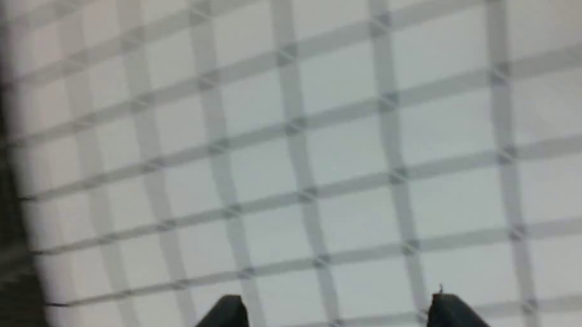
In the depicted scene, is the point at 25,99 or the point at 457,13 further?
the point at 25,99

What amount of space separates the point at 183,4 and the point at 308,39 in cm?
5.3

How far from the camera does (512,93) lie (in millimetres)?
217

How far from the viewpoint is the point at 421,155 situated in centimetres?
23.2

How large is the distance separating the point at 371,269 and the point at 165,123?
11.1 centimetres

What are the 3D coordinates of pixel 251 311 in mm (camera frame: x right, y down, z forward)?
(-19, 71, 273)

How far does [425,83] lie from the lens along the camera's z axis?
0.733 ft

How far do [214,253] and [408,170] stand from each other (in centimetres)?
9.8

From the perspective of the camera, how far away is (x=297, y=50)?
0.23 m

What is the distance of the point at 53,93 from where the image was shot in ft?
0.86

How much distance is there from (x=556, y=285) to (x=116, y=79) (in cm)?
20.8

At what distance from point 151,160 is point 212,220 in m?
0.04

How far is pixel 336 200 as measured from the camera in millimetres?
246

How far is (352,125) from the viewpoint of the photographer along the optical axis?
23.5 cm

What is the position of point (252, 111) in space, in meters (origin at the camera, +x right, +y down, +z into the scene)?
(-0.016, -0.022, 0.244)

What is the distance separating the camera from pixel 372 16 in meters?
0.22

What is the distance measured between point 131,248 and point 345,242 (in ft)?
0.34

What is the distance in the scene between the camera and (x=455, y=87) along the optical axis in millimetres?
221

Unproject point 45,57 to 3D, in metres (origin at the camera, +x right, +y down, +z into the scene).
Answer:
(-0.107, -0.046, 0.261)
